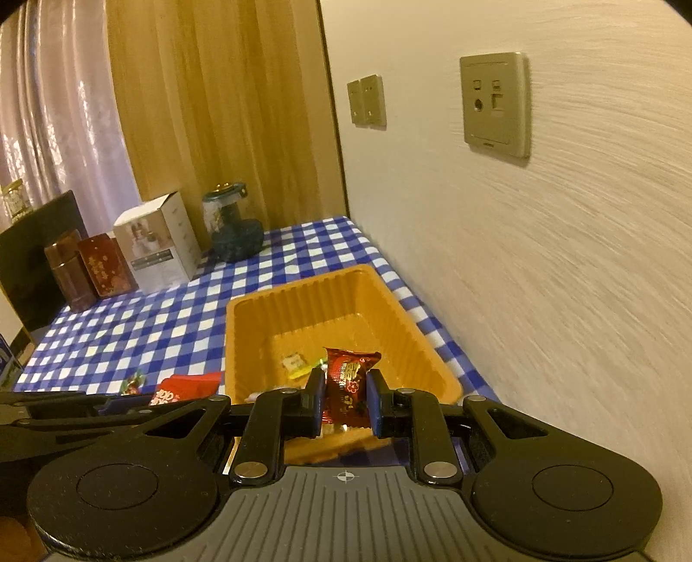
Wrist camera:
Between the dark-red candy at (348,387) and the spot at pixel (469,230), what's the distance? (in centimeters) -> 25.0 cm
Between the spot at pixel (482,295) and the spot at pixel (507,129), what's the distance? (in centimeters) -> 17.7 cm
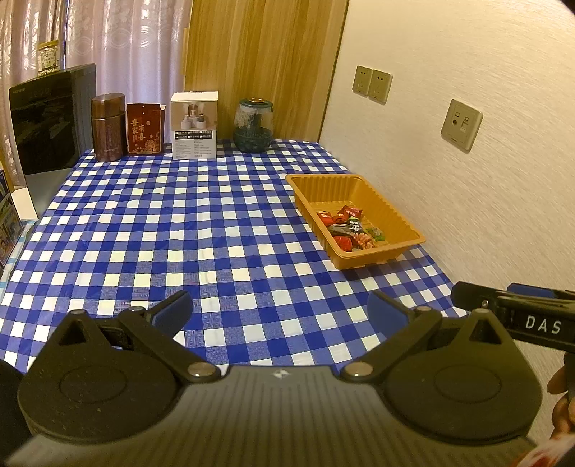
Between the spot at pixel (176,7) and the checked cloth at (180,234), what's the distance? (in centimeters) -> 146.7 cm
Between the spot at pixel (308,317) and the spot at pixel (175,96), what's the distance? (in centimeters) -> 67.7 cm
